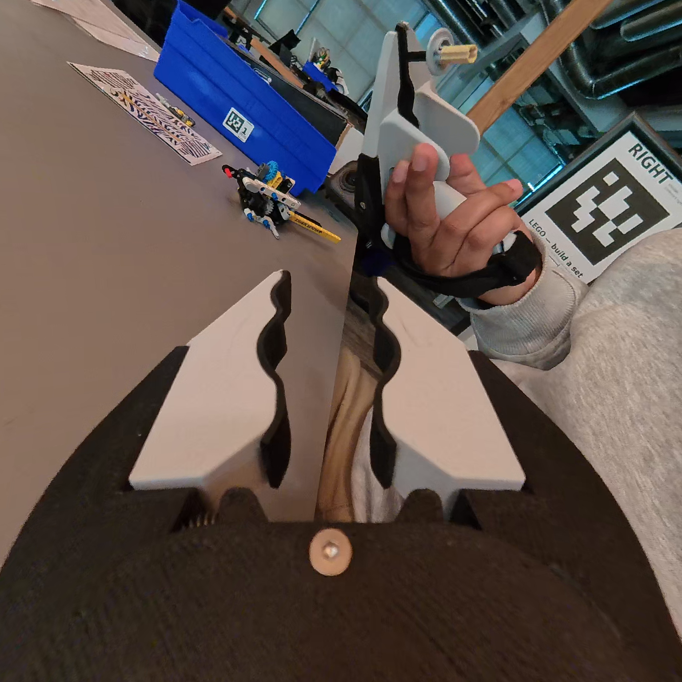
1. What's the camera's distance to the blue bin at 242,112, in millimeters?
497 millimeters
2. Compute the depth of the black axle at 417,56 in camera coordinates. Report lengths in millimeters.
185 millimeters
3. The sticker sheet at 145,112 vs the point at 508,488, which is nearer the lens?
The point at 508,488
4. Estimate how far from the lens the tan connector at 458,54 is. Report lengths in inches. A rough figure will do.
6 inches
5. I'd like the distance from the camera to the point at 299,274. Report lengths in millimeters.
392 millimeters
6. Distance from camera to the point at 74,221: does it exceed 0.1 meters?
Yes
